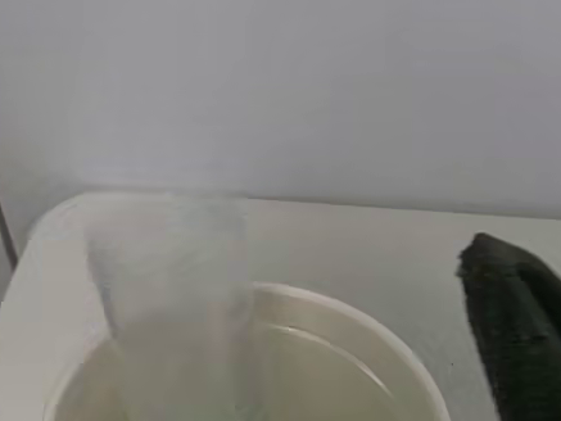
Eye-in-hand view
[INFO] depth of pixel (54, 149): 0.339 m
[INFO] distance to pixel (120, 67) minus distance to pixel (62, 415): 0.135 m
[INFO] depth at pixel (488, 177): 0.331 m
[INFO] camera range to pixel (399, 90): 0.308 m
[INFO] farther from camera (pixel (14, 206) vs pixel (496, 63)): pixel (14, 206)
